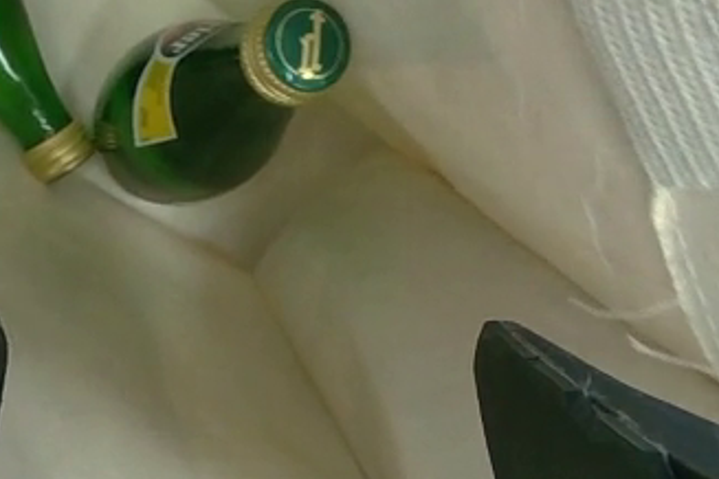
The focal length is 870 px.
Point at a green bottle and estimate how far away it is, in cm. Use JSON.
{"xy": [194, 113], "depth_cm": 27.6}
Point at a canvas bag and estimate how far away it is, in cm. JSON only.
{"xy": [502, 108], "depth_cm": 18.2}
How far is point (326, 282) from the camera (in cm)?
32.0
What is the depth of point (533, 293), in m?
0.219
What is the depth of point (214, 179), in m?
0.307
